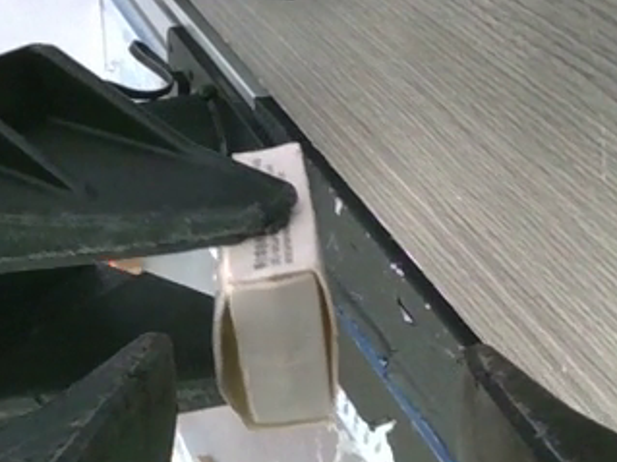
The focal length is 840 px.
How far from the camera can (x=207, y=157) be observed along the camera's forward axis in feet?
0.527

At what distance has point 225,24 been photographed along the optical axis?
50.3 cm

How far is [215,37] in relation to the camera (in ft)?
1.739

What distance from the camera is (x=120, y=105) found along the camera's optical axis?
6.80 inches

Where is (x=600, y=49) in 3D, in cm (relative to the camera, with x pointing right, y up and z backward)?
(8.4, 5.2, -23.8)

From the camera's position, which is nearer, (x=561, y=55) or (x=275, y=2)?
(x=561, y=55)

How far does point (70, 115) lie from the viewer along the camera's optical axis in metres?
0.184

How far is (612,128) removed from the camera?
0.240m

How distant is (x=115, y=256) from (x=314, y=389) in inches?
1.66

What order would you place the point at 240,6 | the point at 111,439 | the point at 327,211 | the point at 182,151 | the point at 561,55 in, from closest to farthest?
1. the point at 111,439
2. the point at 182,151
3. the point at 561,55
4. the point at 327,211
5. the point at 240,6

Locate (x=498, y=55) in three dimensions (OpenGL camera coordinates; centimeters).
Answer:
(6.4, 5.9, -27.9)

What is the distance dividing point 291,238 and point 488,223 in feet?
0.586

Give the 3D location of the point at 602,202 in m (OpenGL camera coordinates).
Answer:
(0.089, 0.009, -0.249)

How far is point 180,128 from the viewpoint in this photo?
0.483 m

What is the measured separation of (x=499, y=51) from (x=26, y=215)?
18.4 centimetres

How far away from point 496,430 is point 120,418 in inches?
1.90

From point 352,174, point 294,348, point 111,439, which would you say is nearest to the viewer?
point 111,439

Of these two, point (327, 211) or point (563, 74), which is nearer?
point (563, 74)

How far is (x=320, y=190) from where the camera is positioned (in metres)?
0.430

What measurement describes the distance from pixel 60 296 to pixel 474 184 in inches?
6.46

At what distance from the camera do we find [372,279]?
39.9 cm

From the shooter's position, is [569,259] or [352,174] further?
[352,174]

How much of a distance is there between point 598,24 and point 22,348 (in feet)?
0.577
